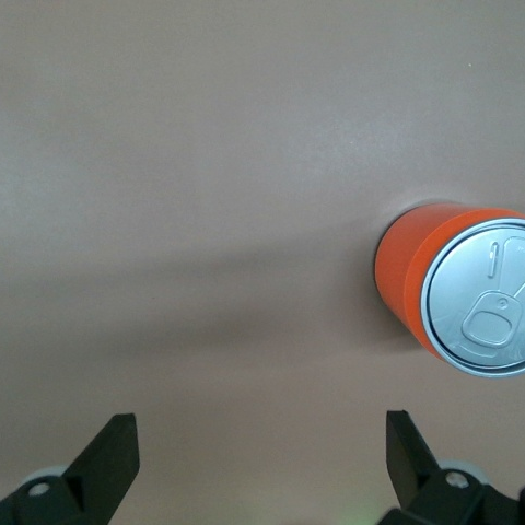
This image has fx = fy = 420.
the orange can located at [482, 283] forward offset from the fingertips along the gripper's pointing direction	10in
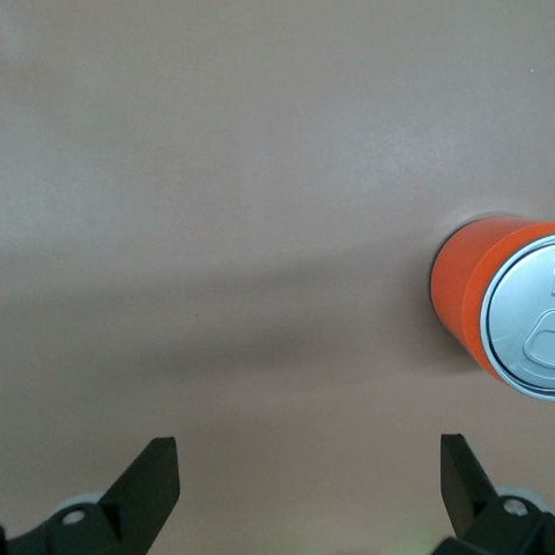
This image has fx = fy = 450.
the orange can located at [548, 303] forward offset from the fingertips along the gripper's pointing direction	10in
